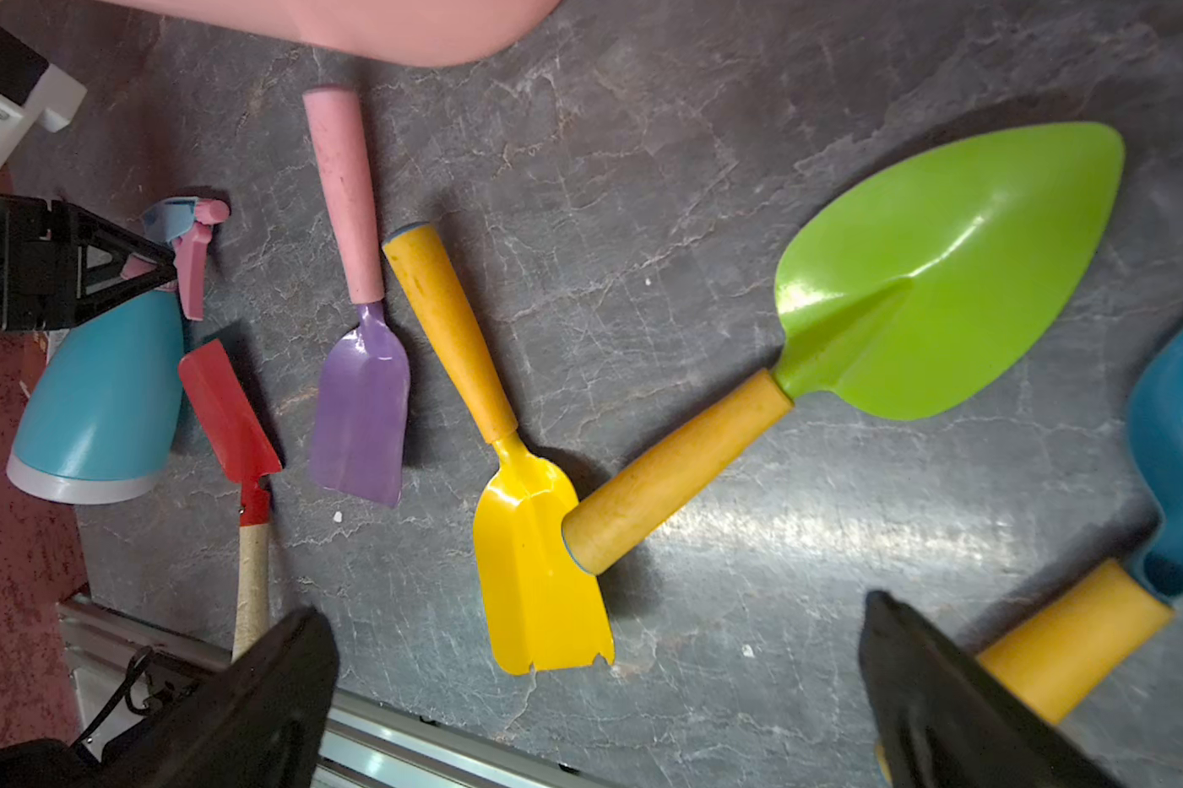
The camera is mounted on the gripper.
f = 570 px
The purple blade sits 32cm from the camera.
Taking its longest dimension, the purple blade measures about 10cm.
